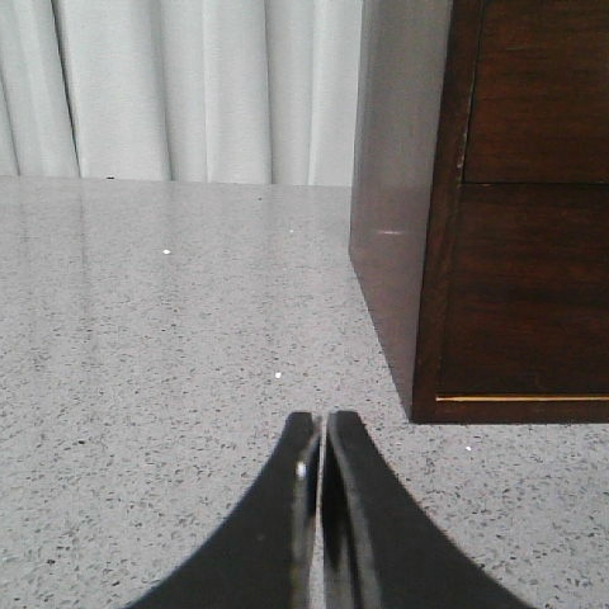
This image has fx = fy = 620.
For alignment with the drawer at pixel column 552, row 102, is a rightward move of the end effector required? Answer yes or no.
yes
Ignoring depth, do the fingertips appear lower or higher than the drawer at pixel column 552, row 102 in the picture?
lower
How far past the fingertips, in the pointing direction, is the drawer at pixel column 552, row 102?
0.159 m
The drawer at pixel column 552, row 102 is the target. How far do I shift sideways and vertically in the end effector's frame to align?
right by 0.093 m / up by 0.050 m
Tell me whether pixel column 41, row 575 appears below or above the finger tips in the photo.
below
